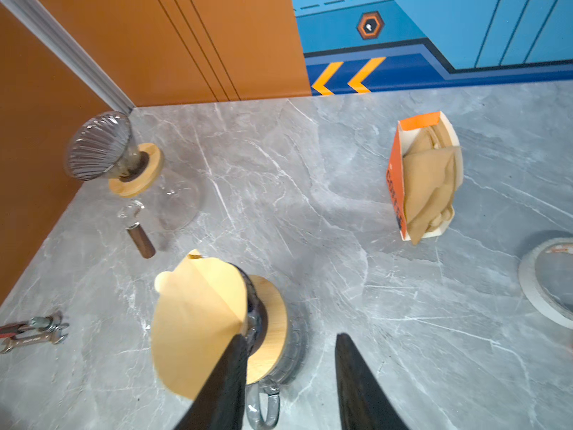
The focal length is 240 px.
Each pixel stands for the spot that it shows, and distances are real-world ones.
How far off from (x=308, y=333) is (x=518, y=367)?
236 mm

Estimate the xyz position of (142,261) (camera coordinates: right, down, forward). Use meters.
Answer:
(-0.278, 0.083, 0.481)

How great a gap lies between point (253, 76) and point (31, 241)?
660 millimetres

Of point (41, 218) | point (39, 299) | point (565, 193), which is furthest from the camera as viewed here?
point (41, 218)

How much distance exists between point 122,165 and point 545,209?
0.598 m

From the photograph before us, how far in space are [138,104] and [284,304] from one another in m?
0.829

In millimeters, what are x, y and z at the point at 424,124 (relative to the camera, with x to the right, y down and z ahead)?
(178, -109, 300)

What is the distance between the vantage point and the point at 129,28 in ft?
1.833

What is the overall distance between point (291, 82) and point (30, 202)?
2.256ft

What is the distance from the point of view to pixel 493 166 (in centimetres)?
35.7

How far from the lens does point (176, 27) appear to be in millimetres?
525

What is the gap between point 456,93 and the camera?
1.429 feet

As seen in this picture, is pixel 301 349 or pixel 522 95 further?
pixel 522 95

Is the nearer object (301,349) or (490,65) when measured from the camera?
(301,349)

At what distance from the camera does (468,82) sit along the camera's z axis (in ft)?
1.486

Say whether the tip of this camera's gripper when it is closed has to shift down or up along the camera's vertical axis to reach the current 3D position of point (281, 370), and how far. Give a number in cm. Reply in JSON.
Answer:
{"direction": "down", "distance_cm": 11.9}

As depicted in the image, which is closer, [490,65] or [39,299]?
[490,65]

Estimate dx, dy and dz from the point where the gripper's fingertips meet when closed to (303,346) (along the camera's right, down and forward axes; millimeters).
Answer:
(21, 119, 236)

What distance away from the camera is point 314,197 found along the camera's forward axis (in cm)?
42.8

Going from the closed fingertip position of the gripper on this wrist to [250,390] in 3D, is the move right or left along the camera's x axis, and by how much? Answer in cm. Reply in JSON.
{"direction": "left", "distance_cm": 3.7}

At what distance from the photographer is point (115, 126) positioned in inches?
15.06

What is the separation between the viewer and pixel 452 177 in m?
0.271

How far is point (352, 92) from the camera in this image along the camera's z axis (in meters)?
0.538

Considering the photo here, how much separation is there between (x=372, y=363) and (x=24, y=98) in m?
0.883

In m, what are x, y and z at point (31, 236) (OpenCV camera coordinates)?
(-0.622, 0.049, 0.614)

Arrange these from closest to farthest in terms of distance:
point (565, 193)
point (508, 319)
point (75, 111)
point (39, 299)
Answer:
point (508, 319) < point (565, 193) < point (39, 299) < point (75, 111)

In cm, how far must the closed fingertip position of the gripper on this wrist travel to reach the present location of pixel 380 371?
26.3
